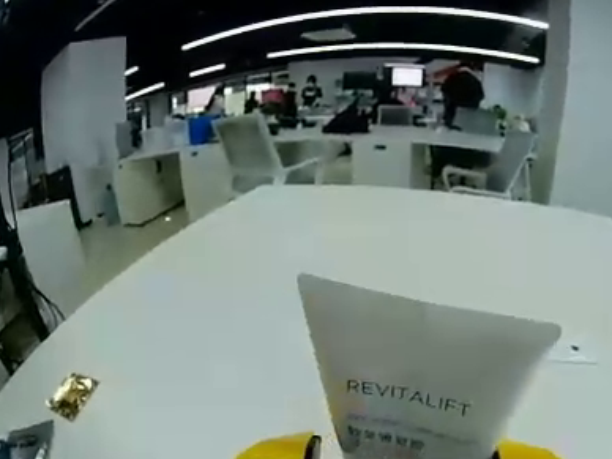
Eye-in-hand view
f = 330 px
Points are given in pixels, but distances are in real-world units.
How far are the spot at (477,414) and the spot at (215,283) from each other? Round it.
Answer:
45 centimeters
What distance separates the spot at (231,220) from the camera? Round it.
Answer:
73 centimeters
How distant is the spot at (231,220) from the spot at (459,82)? Round it.
Answer:
374 centimeters
What is the direct line distance between the spot at (541,333) and the spot at (314,103)? Round it.
Answer:
592 centimeters
